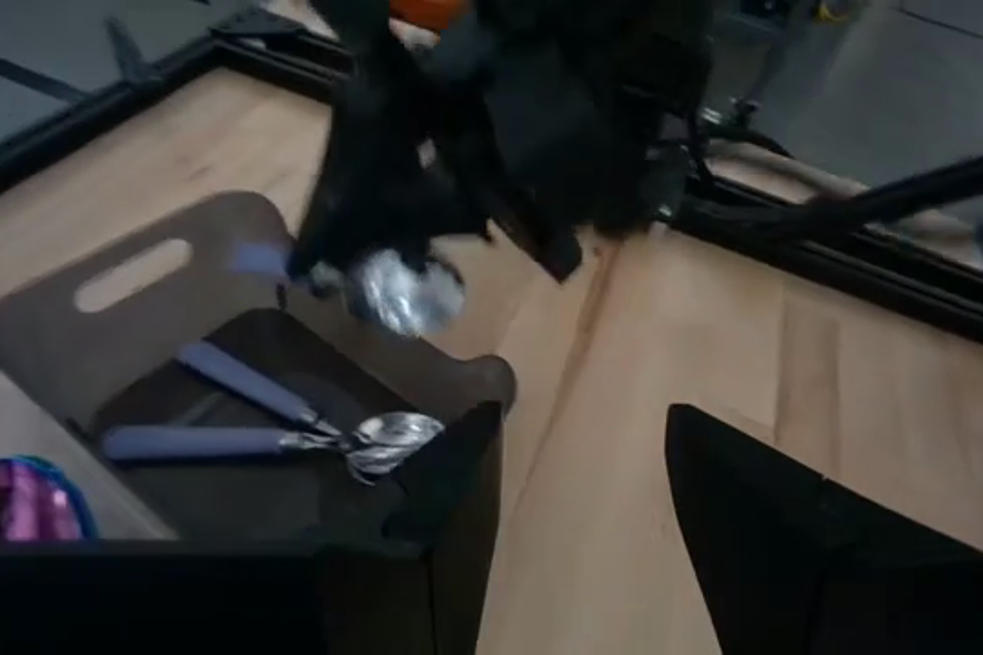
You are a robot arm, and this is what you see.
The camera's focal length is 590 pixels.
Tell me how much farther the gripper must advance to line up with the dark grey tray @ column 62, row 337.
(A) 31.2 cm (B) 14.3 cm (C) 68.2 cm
B
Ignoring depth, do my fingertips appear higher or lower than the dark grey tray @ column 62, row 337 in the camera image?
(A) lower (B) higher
A
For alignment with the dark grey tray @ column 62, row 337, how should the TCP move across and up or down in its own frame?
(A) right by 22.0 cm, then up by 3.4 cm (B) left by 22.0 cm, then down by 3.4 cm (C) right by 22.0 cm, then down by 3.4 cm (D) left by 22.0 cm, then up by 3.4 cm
B
